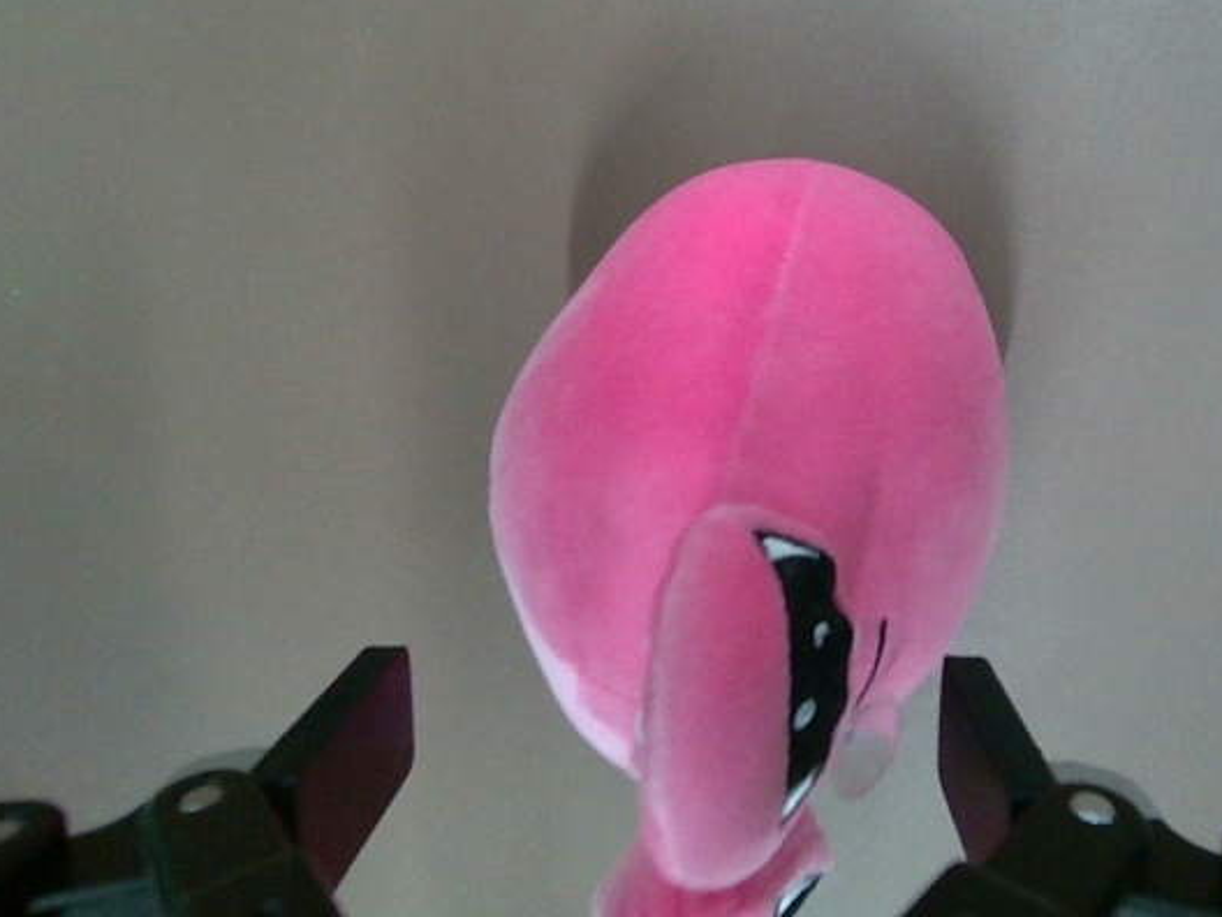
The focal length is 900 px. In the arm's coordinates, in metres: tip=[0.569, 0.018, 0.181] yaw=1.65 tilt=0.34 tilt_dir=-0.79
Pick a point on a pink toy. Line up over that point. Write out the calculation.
Pink toy: pixel (751, 452)
Going straight down, the gripper lands at: (677, 710)
Error right in the image: about 0.008 m
Error up in the image: about 0.041 m
Image right, in the arm's axes = (cos(yaw), sin(yaw)) = (cos(1.65), sin(1.65)) = (-0.079, 0.997)
Image up, in the arm's axes = (-sin(yaw), cos(yaw)) = (-0.997, -0.079)
Move = error right * image right + error up * image up = 0.008 * (-0.079, 0.997) + 0.041 * (-0.997, -0.079) = (-0.042, 0.005) m
Goal = tip + move = (0.569, 0.018) + (-0.042, 0.005) = (0.527, 0.023) m
Distance to move = sqrt((-0.042)^2 + 0.005^2) = 0.042 m
Lined up before moving (within 0.02 m)? 0.042 >= 0.02, so no
